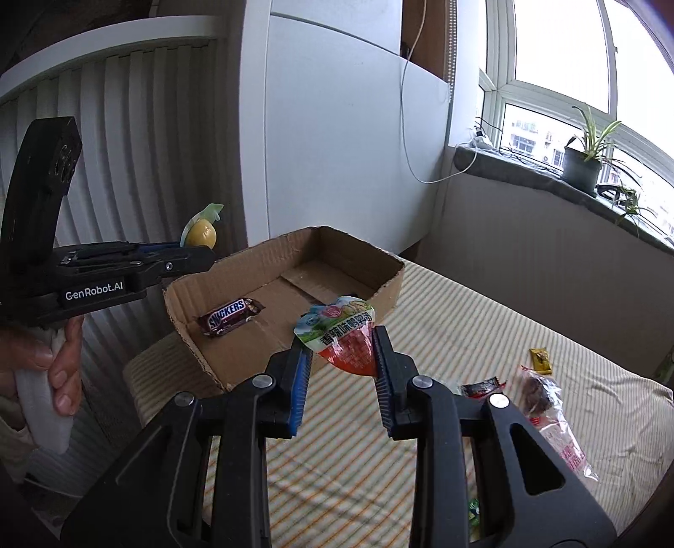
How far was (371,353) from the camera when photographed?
0.11 m

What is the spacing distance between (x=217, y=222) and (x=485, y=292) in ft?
2.58

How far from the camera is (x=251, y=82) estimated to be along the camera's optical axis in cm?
23.0

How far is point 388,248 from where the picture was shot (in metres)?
0.67

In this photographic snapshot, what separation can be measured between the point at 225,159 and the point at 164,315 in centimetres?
31.2

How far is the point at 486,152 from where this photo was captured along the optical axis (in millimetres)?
636

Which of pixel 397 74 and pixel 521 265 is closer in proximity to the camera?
pixel 397 74

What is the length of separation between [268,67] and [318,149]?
151mm

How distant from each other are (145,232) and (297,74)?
0.33 metres

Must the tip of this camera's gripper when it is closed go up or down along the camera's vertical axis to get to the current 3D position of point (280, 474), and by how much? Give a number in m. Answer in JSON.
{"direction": "down", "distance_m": 0.129}

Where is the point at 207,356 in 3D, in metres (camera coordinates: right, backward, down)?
(-0.142, -0.244, 0.097)

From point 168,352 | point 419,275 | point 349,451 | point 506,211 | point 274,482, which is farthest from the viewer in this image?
point 506,211

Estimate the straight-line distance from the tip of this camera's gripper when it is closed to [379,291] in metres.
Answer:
0.14

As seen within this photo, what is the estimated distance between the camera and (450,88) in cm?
58.1

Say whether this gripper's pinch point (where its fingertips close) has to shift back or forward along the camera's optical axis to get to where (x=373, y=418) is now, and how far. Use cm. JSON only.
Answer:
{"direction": "forward", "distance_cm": 7.6}

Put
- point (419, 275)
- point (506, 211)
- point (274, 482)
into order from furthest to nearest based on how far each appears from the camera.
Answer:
point (506, 211), point (419, 275), point (274, 482)

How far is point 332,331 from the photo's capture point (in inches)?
4.25

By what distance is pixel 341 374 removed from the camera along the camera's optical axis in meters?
0.25

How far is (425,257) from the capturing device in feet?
2.92

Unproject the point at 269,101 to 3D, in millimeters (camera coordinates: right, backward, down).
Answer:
(-85, -267, -204)

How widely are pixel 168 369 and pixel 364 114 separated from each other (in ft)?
1.57

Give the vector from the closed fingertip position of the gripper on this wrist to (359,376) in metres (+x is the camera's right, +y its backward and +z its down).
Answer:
(0.020, -0.117, 0.075)

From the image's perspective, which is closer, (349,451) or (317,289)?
(349,451)

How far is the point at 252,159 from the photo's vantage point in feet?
0.93

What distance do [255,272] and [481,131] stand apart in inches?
40.26

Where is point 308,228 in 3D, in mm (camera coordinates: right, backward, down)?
(-45, -390, -58)

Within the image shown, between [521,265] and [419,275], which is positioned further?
[521,265]
